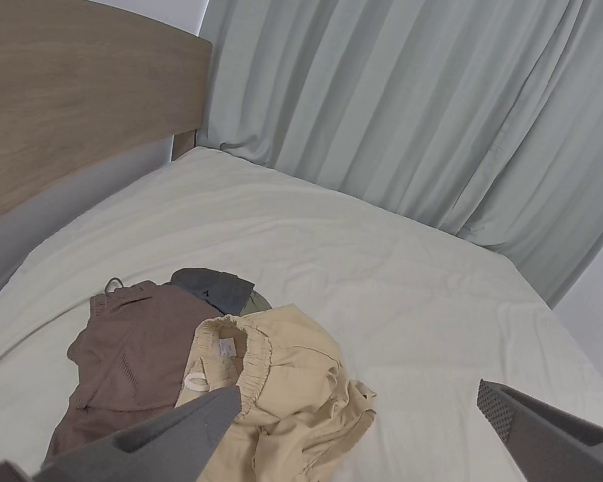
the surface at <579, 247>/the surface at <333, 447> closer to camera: The surface at <333, 447>
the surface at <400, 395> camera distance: 0.400 m
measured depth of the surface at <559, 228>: 1.170 m
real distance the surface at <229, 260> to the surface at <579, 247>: 2.216 m
